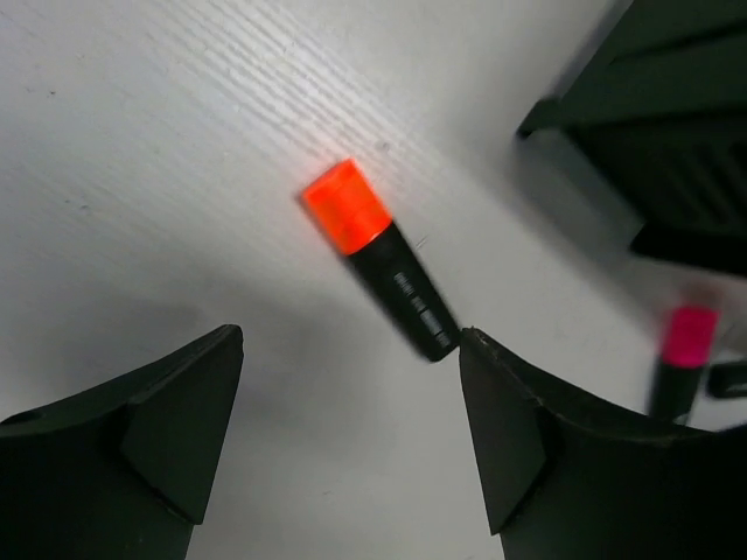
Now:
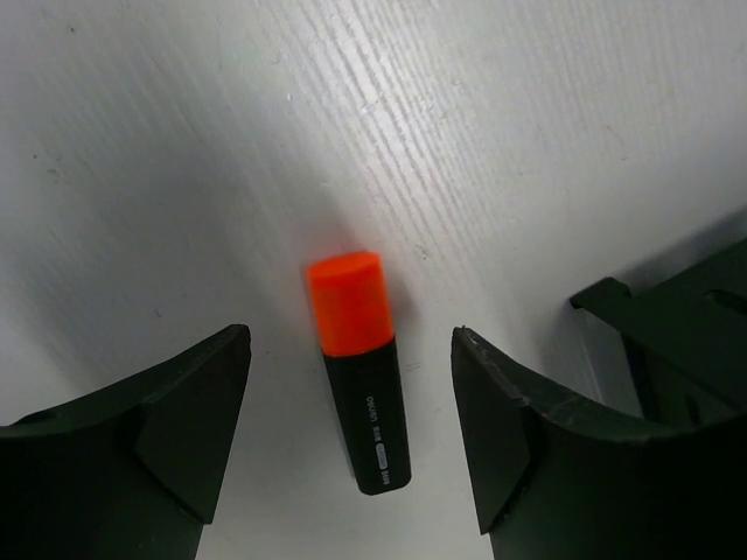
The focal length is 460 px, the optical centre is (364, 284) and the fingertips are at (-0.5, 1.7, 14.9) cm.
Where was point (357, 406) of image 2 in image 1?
[389, 286]
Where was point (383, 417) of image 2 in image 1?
[416, 287]
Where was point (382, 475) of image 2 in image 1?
[438, 339]
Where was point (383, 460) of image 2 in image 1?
[434, 325]
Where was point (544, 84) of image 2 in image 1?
out of view
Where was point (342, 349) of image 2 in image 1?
[357, 244]
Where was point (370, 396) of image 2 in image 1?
[398, 273]
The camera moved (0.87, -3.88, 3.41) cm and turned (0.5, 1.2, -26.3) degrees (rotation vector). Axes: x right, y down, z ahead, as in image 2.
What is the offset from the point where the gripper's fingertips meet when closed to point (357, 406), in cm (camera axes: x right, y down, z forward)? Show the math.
Same point in image 1: (389, 286)
Lens distortion: small
Corrected for the turn = (389, 286) rotated by (-0.5, -1.2, 26.3) degrees = (375, 299)
Disparity in y = 299 - 406 = -107 px
Pixels from centre = 299 - 284 = 15 px
Depth = (focal length * move down - pixels from centre * move ahead) / disparity = (460 * (-3.88) - 15 * 3.41) / (-107) = (-1784.8 - 51.15) / (-107) = -1835.95 / (-107) = 17.2 cm
Right of the camera = (x - centre x) * depth / focal length = (357 - 364) * 17.2 / 460 = -0.3 cm
Down from the camera = (y - centre y) * depth / focal length = (406 - 284) * 17.2 / 460 = 4.6 cm
Offset = (right, down, depth) - fingertips = (-0.3, 4.6, 17.2) - (-0.5, 1.7, 14.9) = (0.2, 2.9, 2.3) cm
Between the fingers? no
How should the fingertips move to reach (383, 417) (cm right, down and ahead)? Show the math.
Same point in image 1: (416, 287)
Lens distortion: small
Corrected for the turn = (416, 287) rotated by (-0.5, -1.2, 26.3) degrees = (399, 311)
Disparity in y = 311 - 417 = -106 px
Pixels from centre = 311 - 284 = 27 px
Depth = (focal length * move down - pixels from centre * move ahead) / disparity = (460 * (-3.88) - 27 * 3.41) / (-106) = (-1784.8 - 92.07) / (-106) = -1876.87 / (-106) = 17.7 cm
Right of the camera = (x - centre x) * depth / focal length = (383 - 364) * 17.7 / 460 = 0.7 cm
Down from the camera = (y - centre y) * depth / focal length = (417 - 284) * 17.7 / 460 = 5.1 cm
Offset = (right, down, depth) - fingertips = (0.7, 5.1, 17.7) - (-0.5, 1.7, 14.9) = (1.2, 3.4, 2.8) cm
Between the fingers? no
